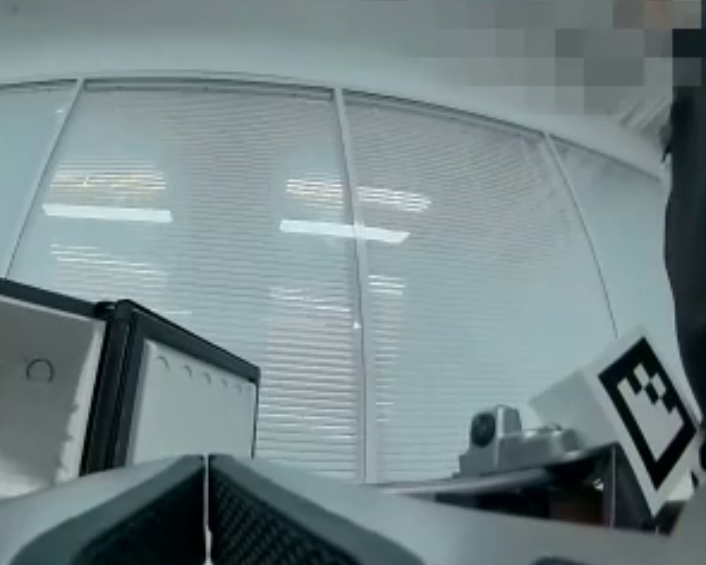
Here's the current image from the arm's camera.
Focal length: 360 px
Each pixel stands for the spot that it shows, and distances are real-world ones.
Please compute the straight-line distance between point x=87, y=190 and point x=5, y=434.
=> About 87.2 centimeters, straight-line.
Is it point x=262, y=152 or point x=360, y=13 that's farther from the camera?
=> Point x=360, y=13 is further.
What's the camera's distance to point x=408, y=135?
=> I'd estimate 148.0 centimeters.
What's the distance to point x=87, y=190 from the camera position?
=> I'd estimate 93.2 centimeters.
